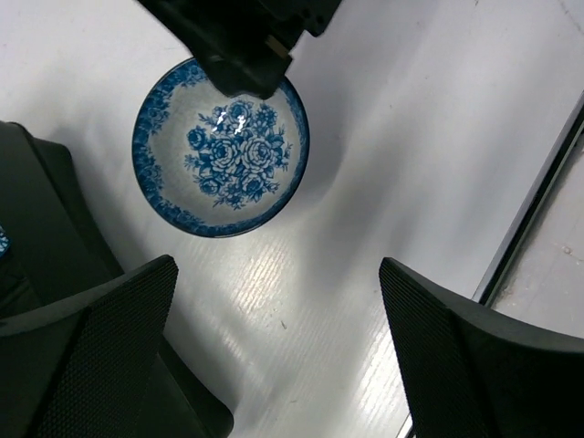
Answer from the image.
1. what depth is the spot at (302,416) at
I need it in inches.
about 10.6 inches
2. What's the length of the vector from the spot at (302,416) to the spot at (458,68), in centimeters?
about 28.0 centimeters
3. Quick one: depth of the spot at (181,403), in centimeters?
about 24.7 centimeters
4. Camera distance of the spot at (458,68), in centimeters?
about 25.1 centimeters
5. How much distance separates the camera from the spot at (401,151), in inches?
about 10.2 inches
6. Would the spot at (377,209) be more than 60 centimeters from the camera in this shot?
no
